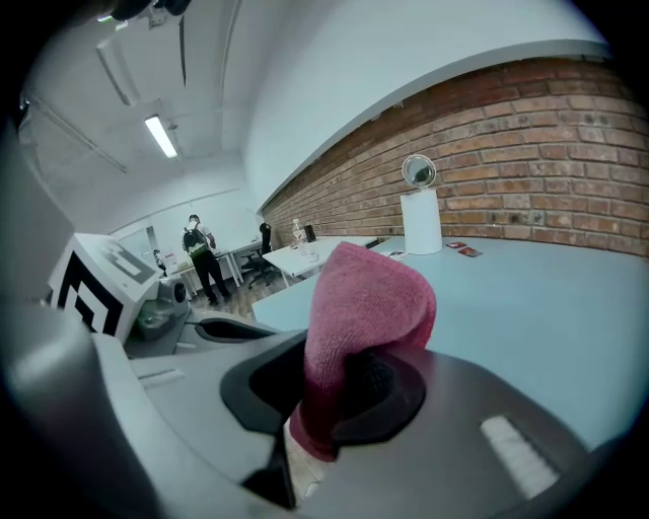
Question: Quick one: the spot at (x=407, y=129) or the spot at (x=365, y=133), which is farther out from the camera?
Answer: The spot at (x=365, y=133).

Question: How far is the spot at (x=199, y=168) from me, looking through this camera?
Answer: 2.701 metres.

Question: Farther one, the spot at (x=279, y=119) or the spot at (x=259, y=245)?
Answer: The spot at (x=259, y=245).

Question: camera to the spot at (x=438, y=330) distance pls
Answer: 0.196 metres.

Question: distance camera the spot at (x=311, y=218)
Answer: 1.600 metres.

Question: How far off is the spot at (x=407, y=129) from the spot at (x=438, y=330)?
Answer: 0.842 metres.

